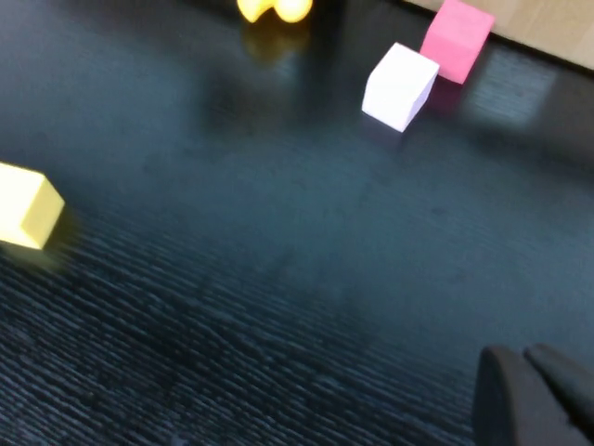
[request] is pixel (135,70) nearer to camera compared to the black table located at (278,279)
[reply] No.
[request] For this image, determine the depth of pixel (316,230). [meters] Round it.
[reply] Around 0.36m.
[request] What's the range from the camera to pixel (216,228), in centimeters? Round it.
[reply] Close to 36cm.
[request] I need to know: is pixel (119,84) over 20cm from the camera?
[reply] Yes.
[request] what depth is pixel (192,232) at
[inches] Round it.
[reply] It's 14in away.
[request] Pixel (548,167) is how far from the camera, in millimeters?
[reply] Depth: 388mm.
